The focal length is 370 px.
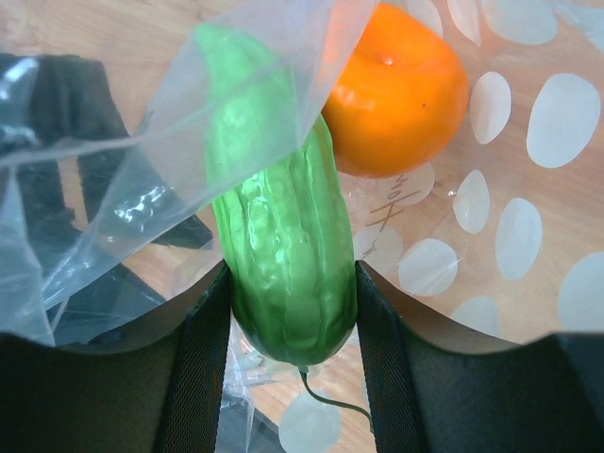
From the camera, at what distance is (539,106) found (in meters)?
0.223

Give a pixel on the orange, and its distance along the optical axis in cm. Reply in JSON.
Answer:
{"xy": [397, 95], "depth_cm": 16.4}

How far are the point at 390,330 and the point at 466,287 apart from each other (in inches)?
6.09

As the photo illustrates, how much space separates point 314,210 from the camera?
0.387 ft

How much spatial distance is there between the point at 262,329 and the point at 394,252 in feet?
0.482

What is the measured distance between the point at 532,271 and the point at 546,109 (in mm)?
99

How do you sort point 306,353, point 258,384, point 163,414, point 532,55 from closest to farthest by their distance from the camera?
point 163,414, point 306,353, point 532,55, point 258,384

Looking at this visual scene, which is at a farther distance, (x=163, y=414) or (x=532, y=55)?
(x=532, y=55)

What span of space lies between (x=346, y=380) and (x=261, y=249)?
0.170m

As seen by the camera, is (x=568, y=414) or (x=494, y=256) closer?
(x=568, y=414)

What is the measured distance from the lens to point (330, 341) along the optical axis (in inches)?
4.80

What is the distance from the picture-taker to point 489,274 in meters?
0.223

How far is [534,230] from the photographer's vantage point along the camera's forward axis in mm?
217

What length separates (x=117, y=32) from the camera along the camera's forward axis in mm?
372

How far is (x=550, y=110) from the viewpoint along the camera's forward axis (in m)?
0.221

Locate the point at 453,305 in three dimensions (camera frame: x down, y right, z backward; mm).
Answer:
(51, 98, -229)

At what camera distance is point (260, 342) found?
0.126 m

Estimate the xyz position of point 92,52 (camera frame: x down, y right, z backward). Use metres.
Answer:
(-0.183, -0.218, -0.383)
